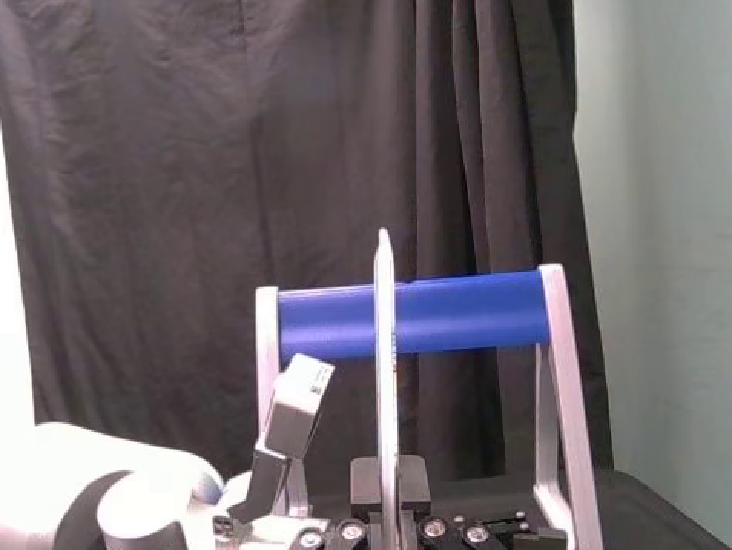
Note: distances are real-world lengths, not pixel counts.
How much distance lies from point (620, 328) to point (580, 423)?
80.5 cm

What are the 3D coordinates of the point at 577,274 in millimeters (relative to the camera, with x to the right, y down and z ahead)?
(318, -2, 917)

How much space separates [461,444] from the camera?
1108 mm

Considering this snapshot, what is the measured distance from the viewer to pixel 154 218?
138.0cm

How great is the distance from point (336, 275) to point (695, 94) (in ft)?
2.40

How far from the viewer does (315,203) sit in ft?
4.21

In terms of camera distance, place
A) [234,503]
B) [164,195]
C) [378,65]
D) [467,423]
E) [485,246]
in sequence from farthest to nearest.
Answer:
[164,195], [378,65], [467,423], [485,246], [234,503]

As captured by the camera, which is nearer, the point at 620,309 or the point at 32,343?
the point at 620,309

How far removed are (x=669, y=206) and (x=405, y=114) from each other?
0.51 metres

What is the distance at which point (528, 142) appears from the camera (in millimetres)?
918

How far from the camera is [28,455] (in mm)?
427

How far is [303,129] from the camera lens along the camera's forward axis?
4.181 ft

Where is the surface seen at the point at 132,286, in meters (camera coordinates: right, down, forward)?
(-0.549, 0.027, 1.407)

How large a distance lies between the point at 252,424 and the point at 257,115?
2.239 feet

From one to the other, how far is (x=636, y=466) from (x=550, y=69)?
2.849 feet

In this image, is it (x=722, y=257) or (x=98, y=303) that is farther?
(x=98, y=303)

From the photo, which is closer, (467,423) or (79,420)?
(467,423)

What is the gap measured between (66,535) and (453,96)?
91.5 centimetres

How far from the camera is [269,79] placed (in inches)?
50.31

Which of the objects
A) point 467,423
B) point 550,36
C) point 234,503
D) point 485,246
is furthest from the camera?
point 467,423

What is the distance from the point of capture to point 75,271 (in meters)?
1.45

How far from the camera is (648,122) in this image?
1100mm

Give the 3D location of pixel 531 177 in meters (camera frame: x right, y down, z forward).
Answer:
(0.251, -0.149, 0.919)
